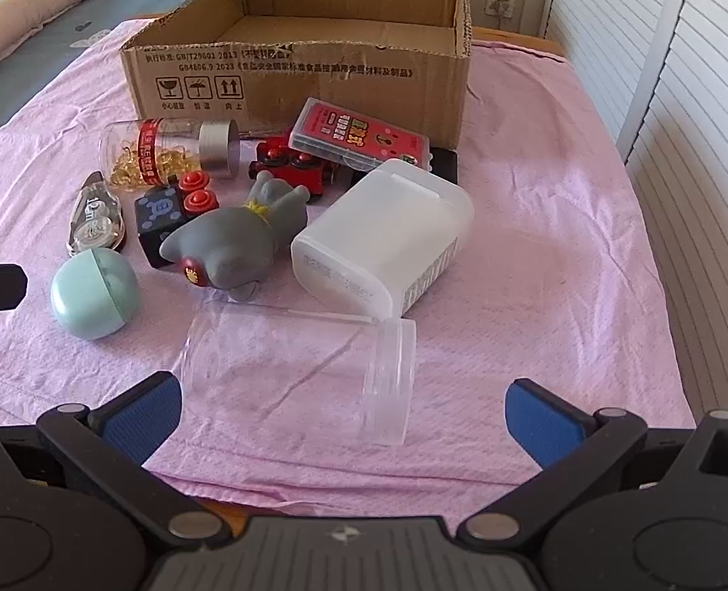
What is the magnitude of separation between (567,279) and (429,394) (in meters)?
0.114

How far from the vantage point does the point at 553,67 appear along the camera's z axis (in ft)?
1.527

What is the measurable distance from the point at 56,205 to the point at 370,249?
0.794 feet

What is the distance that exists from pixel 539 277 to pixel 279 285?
0.148 meters

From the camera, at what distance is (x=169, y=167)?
0.302m

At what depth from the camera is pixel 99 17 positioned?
30.39 inches

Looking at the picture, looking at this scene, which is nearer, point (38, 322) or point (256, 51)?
point (38, 322)

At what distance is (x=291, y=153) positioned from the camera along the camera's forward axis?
1.009 ft

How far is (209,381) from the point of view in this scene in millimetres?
233

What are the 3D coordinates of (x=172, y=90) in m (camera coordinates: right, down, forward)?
(-0.141, -0.150, 0.331)

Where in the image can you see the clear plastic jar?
(301,367)

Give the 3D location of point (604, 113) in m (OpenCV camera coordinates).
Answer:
(0.477, -0.350, 0.864)

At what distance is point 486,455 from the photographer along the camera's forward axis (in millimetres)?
213

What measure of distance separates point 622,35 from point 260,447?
3.054ft

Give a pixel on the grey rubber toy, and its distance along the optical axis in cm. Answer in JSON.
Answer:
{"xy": [233, 239], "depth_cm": 23.8}

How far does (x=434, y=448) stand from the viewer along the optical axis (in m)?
0.215

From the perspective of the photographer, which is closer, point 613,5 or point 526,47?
point 526,47

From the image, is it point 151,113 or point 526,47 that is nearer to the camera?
point 151,113

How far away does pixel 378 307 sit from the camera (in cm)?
24.0
